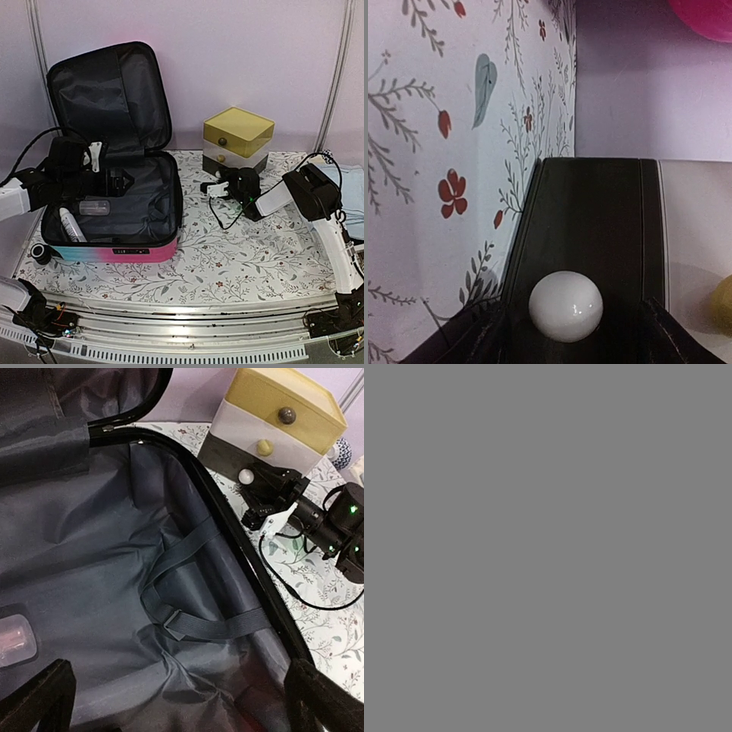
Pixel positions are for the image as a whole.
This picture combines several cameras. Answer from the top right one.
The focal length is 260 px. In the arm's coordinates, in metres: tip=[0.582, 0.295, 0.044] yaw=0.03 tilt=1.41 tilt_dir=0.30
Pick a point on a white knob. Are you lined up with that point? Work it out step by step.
White knob: pixel (565, 306)
Going straight down, the gripper lands at: (574, 311)
Gap right in the image ≈ -0.007 m
Gap up in the image ≈ 0.008 m
Image right, in the arm's axes = (cos(yaw), sin(yaw)) = (cos(0.03), sin(0.03)) = (1.000, 0.030)
Image up, in the arm's axes = (-sin(yaw), cos(yaw)) = (-0.030, 1.000)
Move = gap right × image right + gap up × image up = -0.007 × (1.000, 0.030) + 0.008 × (-0.030, 1.000) = (-0.007, 0.008) m
Goal = tip + move = (0.582, 0.295) + (-0.007, 0.008) = (0.575, 0.303) m
Distance to move = √((-0.007)² + 0.008²) = 0.011 m
Lined up (within 0.02 m)? 0.011 < 0.02, so yes
